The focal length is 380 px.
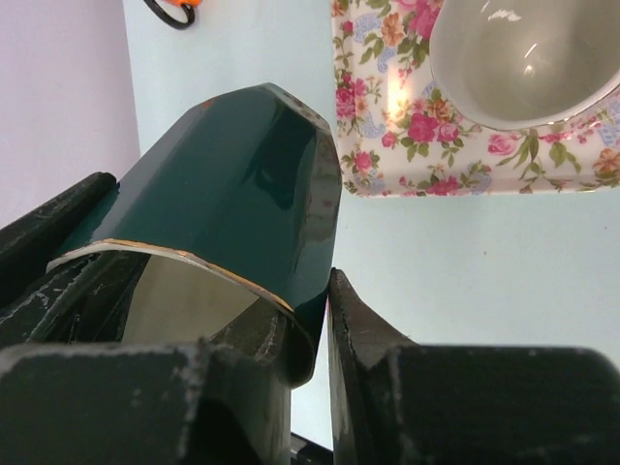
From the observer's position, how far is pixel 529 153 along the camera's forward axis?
0.260m

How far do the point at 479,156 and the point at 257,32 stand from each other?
0.274 m

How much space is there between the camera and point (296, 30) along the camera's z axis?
0.372m

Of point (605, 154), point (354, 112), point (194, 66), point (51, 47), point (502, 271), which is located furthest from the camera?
point (51, 47)

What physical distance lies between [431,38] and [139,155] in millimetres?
594

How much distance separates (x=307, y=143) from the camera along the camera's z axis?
0.460 feet

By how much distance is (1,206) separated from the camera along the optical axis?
516mm

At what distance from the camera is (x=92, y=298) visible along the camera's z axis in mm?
102

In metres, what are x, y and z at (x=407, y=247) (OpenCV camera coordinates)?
(0.081, 0.011, 0.330)

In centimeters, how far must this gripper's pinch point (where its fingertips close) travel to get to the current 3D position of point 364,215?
21.2

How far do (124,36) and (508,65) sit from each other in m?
0.623

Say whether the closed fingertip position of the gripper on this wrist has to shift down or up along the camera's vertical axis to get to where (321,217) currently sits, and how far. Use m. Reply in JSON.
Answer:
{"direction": "up", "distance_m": 0.023}

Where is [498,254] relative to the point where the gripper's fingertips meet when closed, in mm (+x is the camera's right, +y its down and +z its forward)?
(140, -2, 135)

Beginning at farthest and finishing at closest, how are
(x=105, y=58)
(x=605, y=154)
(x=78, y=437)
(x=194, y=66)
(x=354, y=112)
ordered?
(x=105, y=58) > (x=194, y=66) > (x=354, y=112) > (x=605, y=154) > (x=78, y=437)

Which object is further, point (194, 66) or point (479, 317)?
point (194, 66)

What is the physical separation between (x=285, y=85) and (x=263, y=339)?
1.170 feet

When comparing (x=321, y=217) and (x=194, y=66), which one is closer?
(x=321, y=217)

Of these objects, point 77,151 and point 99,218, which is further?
point 77,151

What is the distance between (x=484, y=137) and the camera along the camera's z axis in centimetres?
27.7

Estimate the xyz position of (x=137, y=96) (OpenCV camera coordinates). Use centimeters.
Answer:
(-27.3, -21.3, 57.9)

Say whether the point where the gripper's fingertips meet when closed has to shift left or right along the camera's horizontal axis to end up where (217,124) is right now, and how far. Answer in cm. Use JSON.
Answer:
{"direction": "left", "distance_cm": 3.1}

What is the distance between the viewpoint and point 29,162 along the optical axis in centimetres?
53.8

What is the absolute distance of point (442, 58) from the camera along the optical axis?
18.2cm

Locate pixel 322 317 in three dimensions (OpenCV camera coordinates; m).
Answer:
(0.002, 0.024, 0.109)

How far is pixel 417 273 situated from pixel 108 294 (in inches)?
10.44

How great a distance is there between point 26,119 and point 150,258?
0.564 m

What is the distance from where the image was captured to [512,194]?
272 millimetres
